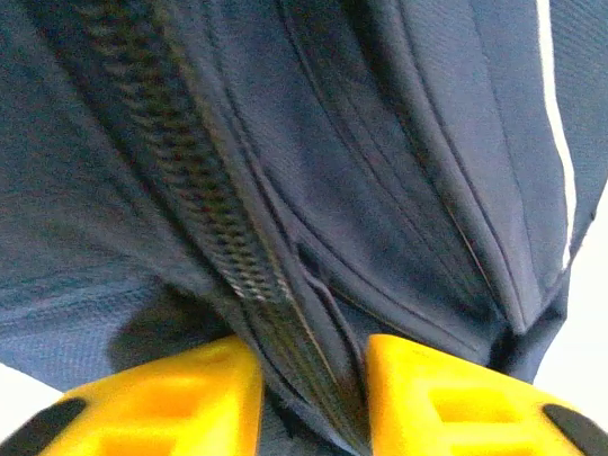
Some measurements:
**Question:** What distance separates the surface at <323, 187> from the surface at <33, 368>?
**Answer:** 68 mm

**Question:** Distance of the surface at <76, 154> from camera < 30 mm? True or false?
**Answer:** False

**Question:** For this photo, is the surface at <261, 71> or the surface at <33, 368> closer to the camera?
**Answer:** The surface at <261, 71>

